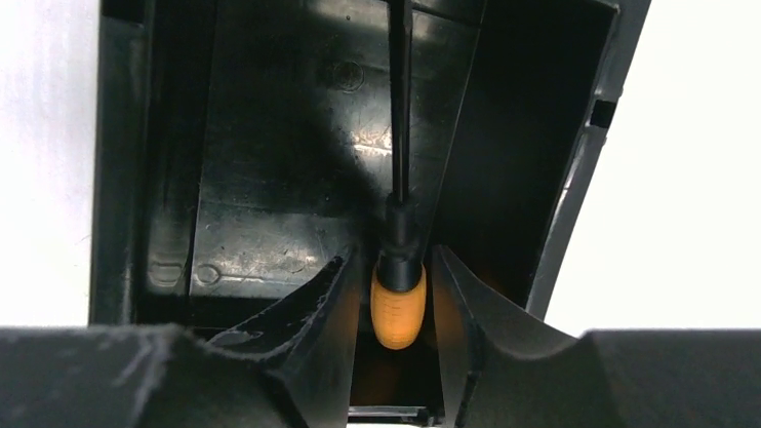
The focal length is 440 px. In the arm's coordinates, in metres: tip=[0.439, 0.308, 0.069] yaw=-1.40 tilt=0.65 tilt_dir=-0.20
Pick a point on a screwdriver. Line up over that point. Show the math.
Screwdriver: at (396, 310)
Spot straight below the gripper: (397, 254)
Gap right in the picture ~ 0.000 m
Gap up in the picture ~ -0.022 m
Picture right, in the arm's axes = (cos(yaw), sin(yaw)) = (cos(-1.40), sin(-1.40)) = (0.170, -0.985)
Picture up, in the arm's axes = (-sin(yaw), cos(yaw)) = (0.985, 0.170)
Move = gap right * picture right + gap up * picture up = 0.000 * (0.170, -0.985) + (-0.022) * (0.985, 0.170) = (-0.022, -0.004) m
Goal = tip + move = (0.439, 0.308) + (-0.022, -0.004) = (0.417, 0.304) m
Distance to move = sqrt((-0.022)**2 + (-0.004)**2) = 0.022 m
Lined up to begin with (within 0.02 m)? 0.022 >= 0.02, so no
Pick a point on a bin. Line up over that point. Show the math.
Bin: at (119, 156)
Spot straight below the gripper: (397, 254)
Gap right in the picture ~ -0.069 m
Gap up in the picture ~ 0.041 m
Picture right, in the arm's axes = (cos(yaw), sin(yaw)) = (cos(-1.40), sin(-1.40)) = (0.170, -0.985)
Picture up, in the arm's axes = (-sin(yaw), cos(yaw)) = (0.985, 0.170)
Move = gap right * picture right + gap up * picture up = -0.069 * (0.170, -0.985) + 0.041 * (0.985, 0.170) = (0.029, 0.075) m
Goal = tip + move = (0.439, 0.308) + (0.029, 0.075) = (0.468, 0.383) m
Distance to move = sqrt(0.029**2 + 0.075**2) = 0.080 m
Lined up to begin with (within 0.02 m)? 0.080 >= 0.02, so no
